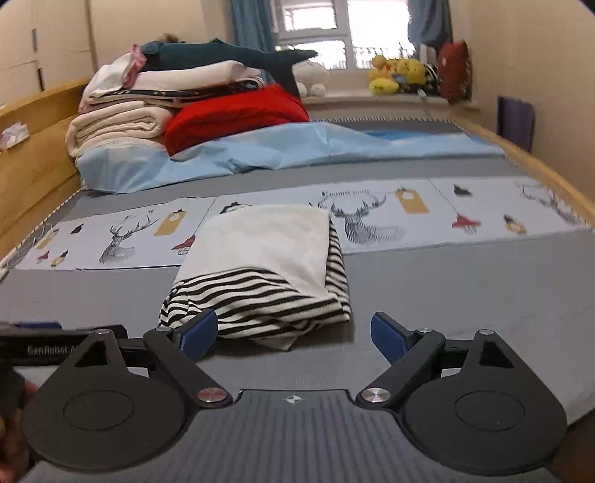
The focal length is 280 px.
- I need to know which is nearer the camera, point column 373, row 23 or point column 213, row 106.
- Point column 213, row 106, by the look of it.
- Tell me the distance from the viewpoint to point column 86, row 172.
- 36.6 inches or so.
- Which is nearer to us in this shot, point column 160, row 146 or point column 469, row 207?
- Point column 469, row 207 is nearer the lens.
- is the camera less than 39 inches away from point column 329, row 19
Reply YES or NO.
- NO
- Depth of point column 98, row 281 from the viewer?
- Close to 20.6 inches.
